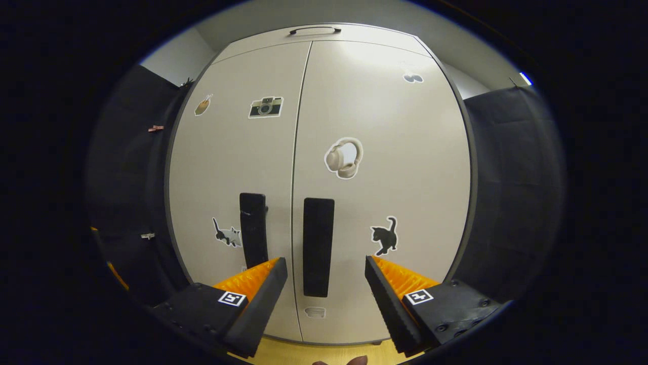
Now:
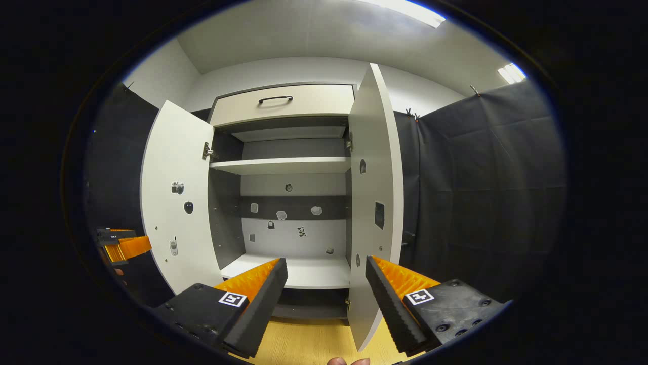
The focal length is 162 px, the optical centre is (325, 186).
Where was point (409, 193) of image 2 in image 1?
hidden
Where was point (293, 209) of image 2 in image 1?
hidden
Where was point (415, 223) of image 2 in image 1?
hidden
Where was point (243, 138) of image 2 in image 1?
hidden
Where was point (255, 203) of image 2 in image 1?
hidden
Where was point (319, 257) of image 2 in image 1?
hidden
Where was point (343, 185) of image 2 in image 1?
hidden
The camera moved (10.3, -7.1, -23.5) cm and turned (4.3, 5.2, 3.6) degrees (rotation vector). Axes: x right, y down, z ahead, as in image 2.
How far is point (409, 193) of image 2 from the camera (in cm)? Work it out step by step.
In image 1: hidden, so can't triangulate
Estimated depth: about 104.4 cm
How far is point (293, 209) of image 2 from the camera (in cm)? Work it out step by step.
In image 1: hidden, so can't triangulate
Estimated depth: about 74.1 cm
